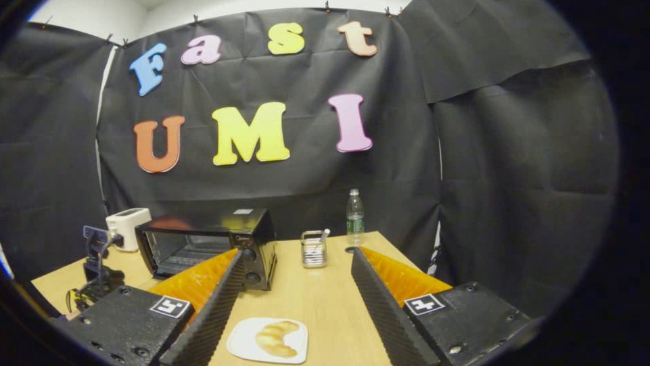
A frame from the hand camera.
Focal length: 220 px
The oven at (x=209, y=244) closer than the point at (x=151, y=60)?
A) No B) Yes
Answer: B
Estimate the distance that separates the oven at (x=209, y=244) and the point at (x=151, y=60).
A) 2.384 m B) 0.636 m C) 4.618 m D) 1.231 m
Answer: D
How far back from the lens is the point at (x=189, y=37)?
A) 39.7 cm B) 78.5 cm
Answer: B
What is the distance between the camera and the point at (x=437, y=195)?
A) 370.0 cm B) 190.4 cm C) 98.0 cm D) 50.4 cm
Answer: C
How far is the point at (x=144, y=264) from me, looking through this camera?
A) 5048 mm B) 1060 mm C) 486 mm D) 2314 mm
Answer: C
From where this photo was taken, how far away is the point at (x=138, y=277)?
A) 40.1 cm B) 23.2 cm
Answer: A
